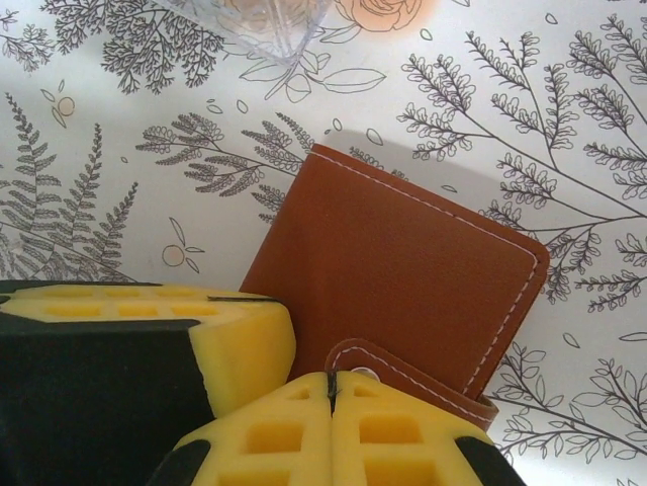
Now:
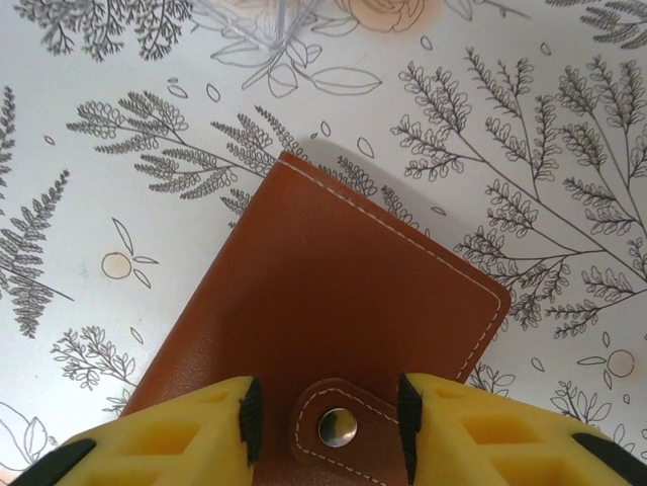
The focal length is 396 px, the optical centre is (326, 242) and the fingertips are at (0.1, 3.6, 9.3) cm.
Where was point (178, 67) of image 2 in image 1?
[214, 89]
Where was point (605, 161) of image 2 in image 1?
[632, 121]
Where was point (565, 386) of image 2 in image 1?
[607, 364]
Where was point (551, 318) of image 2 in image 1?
[582, 291]
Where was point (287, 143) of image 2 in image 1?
[304, 140]
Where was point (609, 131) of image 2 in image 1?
[634, 89]
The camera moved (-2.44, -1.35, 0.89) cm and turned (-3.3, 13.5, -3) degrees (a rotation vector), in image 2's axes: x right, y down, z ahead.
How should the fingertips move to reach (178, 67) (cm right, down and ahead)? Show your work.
Same point in image 1: (214, 89)
Lens distortion: small
With the camera's turn undone = (214, 89) rotated by (3.3, -13.5, 3) degrees = (109, 36)
Disparity in x = 109 - 178 = -69 px
Pixels from centre = 109 - 326 = -217 px
Depth = (focal length * move right - pixels from centre * move ahead) / disparity = (396 * (-2.44) - (-217) * 0.89) / (-69) = (-966.24 - (-193.13)) / (-69) = -773.11 / (-69) = 11.2 cm
Right of the camera = (x - centre x) * depth / focal length = (178 - 326) * 11.2 / 396 = -4.2 cm
Down from the camera = (y - centre y) * depth / focal length = (67 - 242) * 11.2 / 396 = -4.9 cm
From the fingertips = (right, down, depth) - fingertips = (-4.2, -4.9, 11.2) - (0.1, 3.6, 9.3) = (-4.3, -8.5, 1.9) cm
If I closed now, would that point be between the fingertips? no
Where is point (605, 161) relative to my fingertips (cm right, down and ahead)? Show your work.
Same point in image 1: (632, 121)
Lens distortion: small
With the camera's turn undone = (632, 121) rotated by (3.3, -13.5, 3) degrees = (513, 126)
Disparity in x = 513 - 605 = -92 px
Pixels from centre = 513 - 326 = 187 px
Depth = (focal length * move right - pixels from centre * move ahead) / disparity = (396 * (-2.44) - 187 * 0.89) / (-92) = (-966.24 - 166.43) / (-92) = -1132.67 / (-92) = 12.3 cm
Right of the camera ~ 8.8 cm
Down from the camera ~ -2.6 cm
From the fingertips = (right, down, depth) - fingertips = (8.8, -2.6, 12.3) - (0.1, 3.6, 9.3) = (8.7, -6.2, 3.0) cm
If I closed now, would that point be between the fingertips? no
